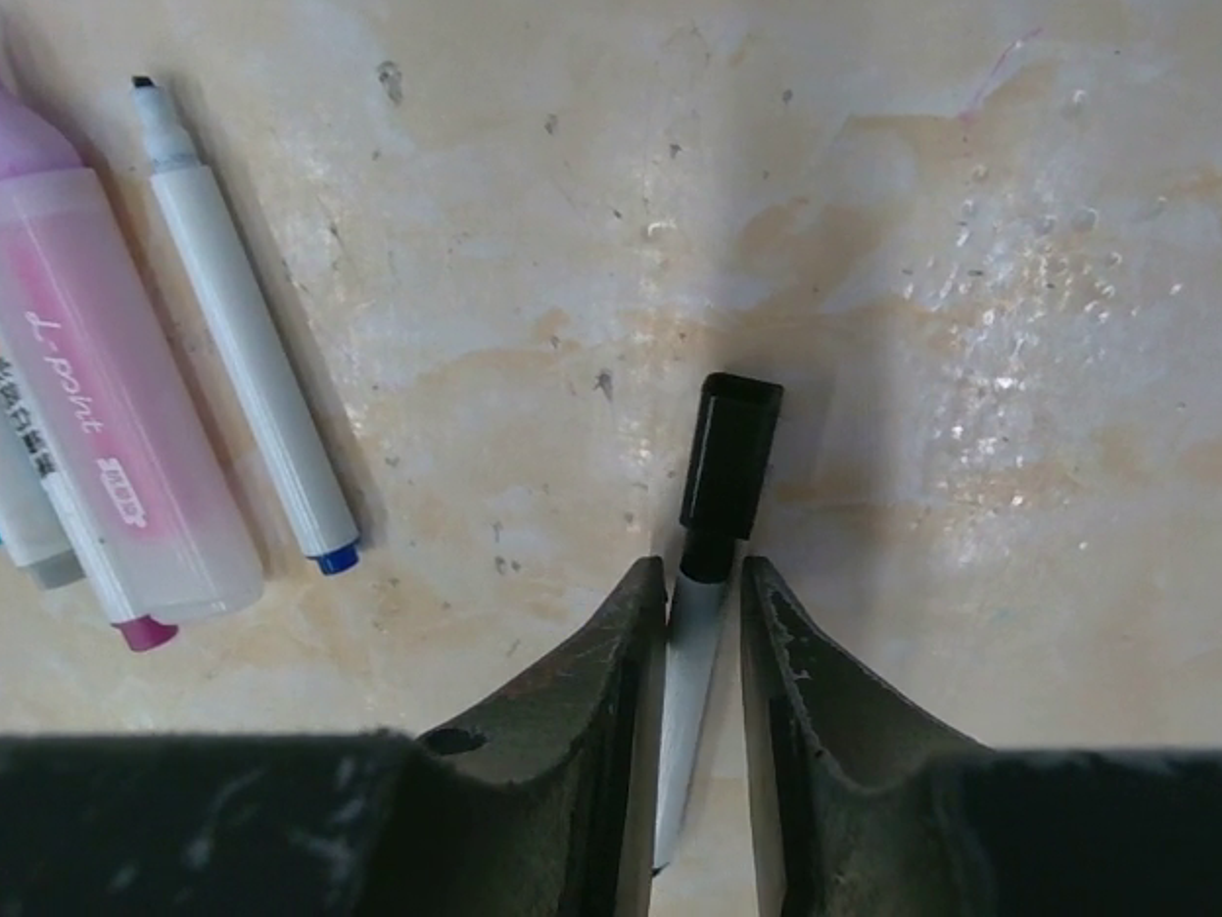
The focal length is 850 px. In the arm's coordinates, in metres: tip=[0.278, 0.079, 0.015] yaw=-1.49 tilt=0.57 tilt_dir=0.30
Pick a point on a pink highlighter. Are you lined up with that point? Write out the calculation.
Pink highlighter: pixel (26, 202)
Spot straight below the gripper: (704, 569)
Offset right in the picture: about -0.103 m
Offset up in the picture: about 0.062 m
Picture right, in the arm's axes = (cos(yaw), sin(yaw)) = (cos(-1.49), sin(-1.49)) = (0.081, -0.997)
Picture up, in the arm's axes = (-sin(yaw), cos(yaw)) = (0.997, 0.081)
Move = offset right * picture right + offset up * picture up = -0.103 * (0.081, -0.997) + 0.062 * (0.997, 0.081) = (0.053, 0.108) m
Target = tip + move = (0.278, 0.079) + (0.053, 0.108) = (0.331, 0.187) m
Distance to move = sqrt(0.053^2 + 0.108^2) = 0.120 m
Lined up (within 0.02 m)? 0.120 >= 0.02, so no
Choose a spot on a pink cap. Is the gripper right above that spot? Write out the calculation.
Pink cap: pixel (147, 633)
Spot straight below the gripper: (704, 569)
Offset right in the picture: about -0.108 m
Offset up in the picture: about -0.018 m
Picture right, in the arm's axes = (cos(yaw), sin(yaw)) = (cos(-1.49), sin(-1.49)) = (0.081, -0.997)
Picture up, in the arm's axes = (-sin(yaw), cos(yaw)) = (0.997, 0.081)
Move = offset right * picture right + offset up * picture up = -0.108 * (0.081, -0.997) + (-0.018) * (0.997, 0.081) = (-0.027, 0.106) m
Target = tip + move = (0.278, 0.079) + (-0.027, 0.106) = (0.251, 0.185) m
Distance to move = sqrt((-0.027)^2 + 0.106^2) = 0.109 m
Lined up (within 0.02 m)? 0.109 >= 0.02, so no
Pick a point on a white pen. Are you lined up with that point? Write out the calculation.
White pen: pixel (181, 181)
Spot straight below the gripper: (704, 569)
Offset right in the picture: about -0.081 m
Offset up in the picture: about 0.065 m
Picture right, in the arm's axes = (cos(yaw), sin(yaw)) = (cos(-1.49), sin(-1.49)) = (0.081, -0.997)
Picture up, in the arm's axes = (-sin(yaw), cos(yaw)) = (0.997, 0.081)
Move = offset right * picture right + offset up * picture up = -0.081 * (0.081, -0.997) + 0.065 * (0.997, 0.081) = (0.058, 0.086) m
Target = tip + move = (0.278, 0.079) + (0.058, 0.086) = (0.336, 0.165) m
Distance to move = sqrt(0.058^2 + 0.086^2) = 0.104 m
Lined up (within 0.02 m)? 0.104 >= 0.02, so no
